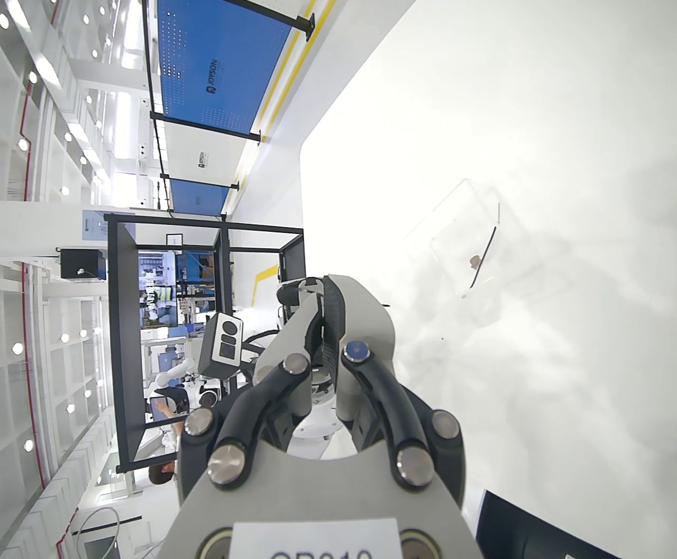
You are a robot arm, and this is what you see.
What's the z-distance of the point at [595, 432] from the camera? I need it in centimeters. Approximately 18.0 centimeters.
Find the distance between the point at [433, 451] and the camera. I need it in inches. Approximately 2.6 inches.
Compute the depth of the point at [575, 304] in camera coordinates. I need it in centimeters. Approximately 19.2 centimeters.
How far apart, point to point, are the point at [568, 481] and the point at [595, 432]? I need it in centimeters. Approximately 5.0 centimeters.
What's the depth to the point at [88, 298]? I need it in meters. Approximately 4.374 meters.
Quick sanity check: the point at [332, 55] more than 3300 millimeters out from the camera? No.
